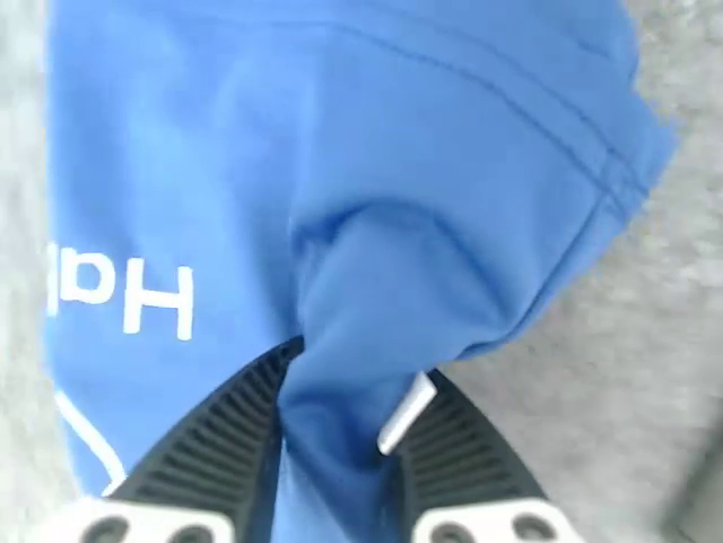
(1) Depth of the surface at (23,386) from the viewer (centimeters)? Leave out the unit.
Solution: 17.7
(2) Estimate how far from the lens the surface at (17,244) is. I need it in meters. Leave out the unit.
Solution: 0.164
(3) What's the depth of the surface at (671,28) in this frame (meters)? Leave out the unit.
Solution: 0.146
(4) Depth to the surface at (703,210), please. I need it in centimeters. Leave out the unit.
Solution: 15.9
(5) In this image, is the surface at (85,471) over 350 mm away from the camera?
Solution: No
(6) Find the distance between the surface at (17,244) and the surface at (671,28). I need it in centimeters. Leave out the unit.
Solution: 21.0
